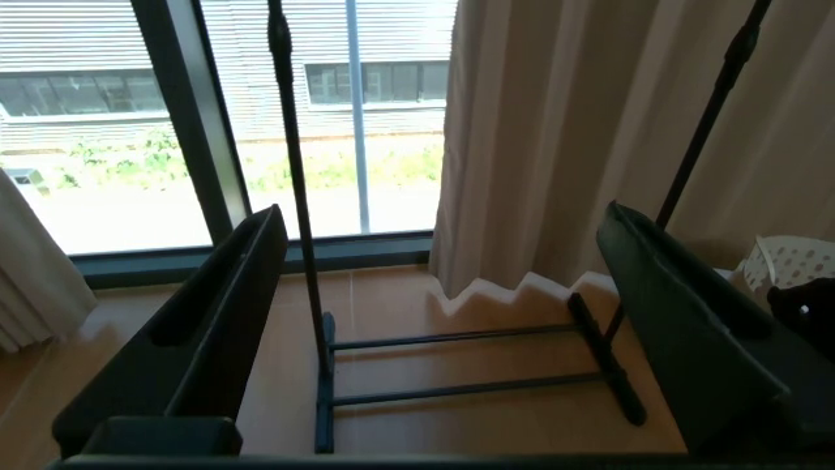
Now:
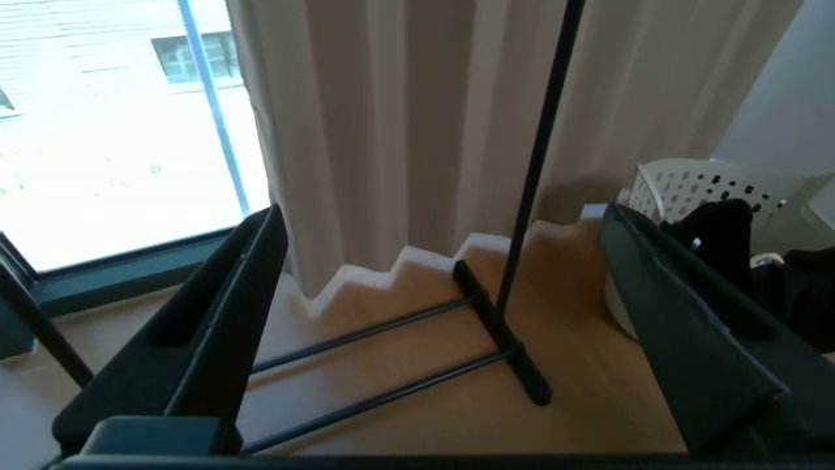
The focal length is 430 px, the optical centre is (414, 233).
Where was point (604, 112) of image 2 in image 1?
[733, 187]
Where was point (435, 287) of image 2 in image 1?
[550, 311]
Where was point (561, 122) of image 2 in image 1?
[690, 189]
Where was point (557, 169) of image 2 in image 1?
[679, 229]
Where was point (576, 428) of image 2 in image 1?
[663, 452]
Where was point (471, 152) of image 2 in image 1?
[605, 203]
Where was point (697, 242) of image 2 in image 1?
[805, 308]
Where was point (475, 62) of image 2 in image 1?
[624, 134]
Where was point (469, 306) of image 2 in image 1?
[578, 331]
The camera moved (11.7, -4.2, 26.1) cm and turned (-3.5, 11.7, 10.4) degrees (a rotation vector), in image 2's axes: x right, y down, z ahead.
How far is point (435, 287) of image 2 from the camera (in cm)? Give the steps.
In image 1: (550, 311)
Lens distortion: small
Without the rotation = (550, 311) rotated by (3.5, -11.7, -10.4) degrees = (467, 265)
Shift in x = 467 - 435 = 32 px
Pixels from centre = 467 - 414 = 53 px
Depth = (focal length * move right - pixels from centre * move ahead) / shift = (430 * 11.7 - 53 * 26.1) / 32 = (5031 - 1383.3) / 32 = 3647.7 / 32 = 114.0 cm
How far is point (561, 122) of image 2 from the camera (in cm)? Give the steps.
In image 1: (690, 189)
Lens distortion: small
Without the rotation = (690, 189) rotated by (3.5, -11.7, -10.4) degrees = (568, 130)
Shift in y = 130 - 122 = 8 px, too small to triangulate
Depth by eye: about 106.5 cm
